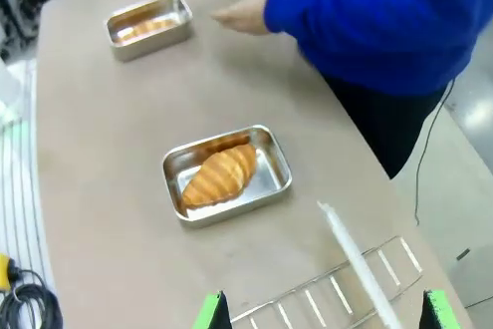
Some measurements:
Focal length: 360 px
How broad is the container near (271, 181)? About 13.1 centimetres.
